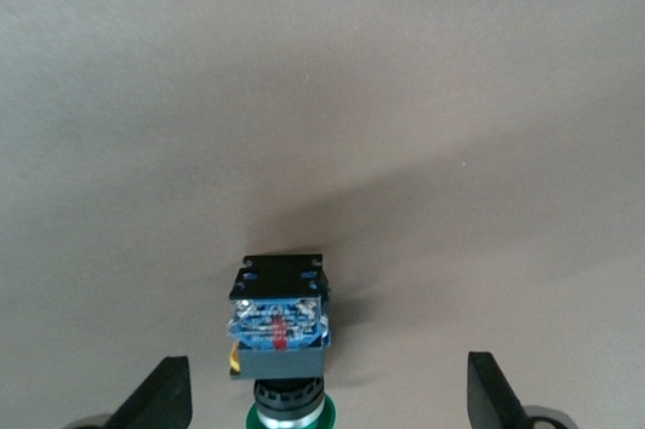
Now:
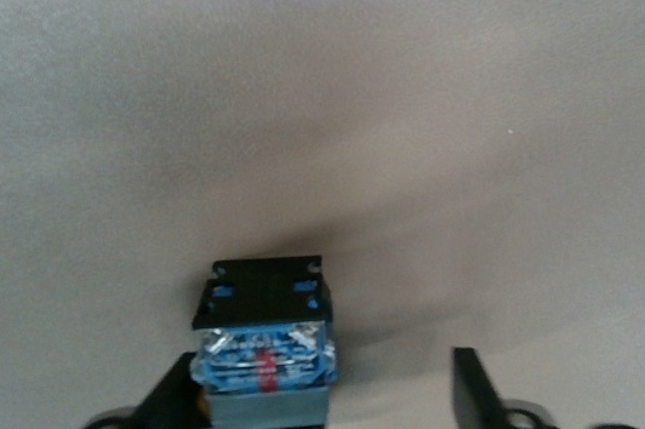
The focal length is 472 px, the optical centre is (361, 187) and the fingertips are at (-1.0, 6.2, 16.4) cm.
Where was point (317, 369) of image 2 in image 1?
[315, 333]
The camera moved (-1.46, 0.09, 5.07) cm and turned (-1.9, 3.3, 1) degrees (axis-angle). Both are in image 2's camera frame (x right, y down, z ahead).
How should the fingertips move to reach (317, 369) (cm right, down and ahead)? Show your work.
In image 1: (315, 333)
Lens distortion: small
Corrected for the turn = (315, 333) rotated by (1.9, -3.3, -1) degrees = (290, 318)
Shift in y = 318 − 369 = -51 px
Pixels from centre = 318 − 187 = 131 px
Depth = (focal length × move down − pixels from centre × move ahead) ÷ shift = (472 × 0.09 − 131 × 5.07) ÷ (-51) = (42.48 − 664.17) ÷ (-51) = -621.69 ÷ (-51) = 12.2 cm
Right of the camera = (x − centre x) × depth ÷ focal length = (317 − 361) × 12.2 ÷ 472 = -1.1 cm
Down from the camera = (y − centre y) × depth ÷ focal length = (369 − 187) × 12.2 ÷ 472 = 4.7 cm
From the fingertips = (right, down, depth) − fingertips = (-1.1, 4.7, 12.2) − (-1.0, 6.2, 16.4) = (-0.1, -1.5, -4.2) cm
Between the fingers? no
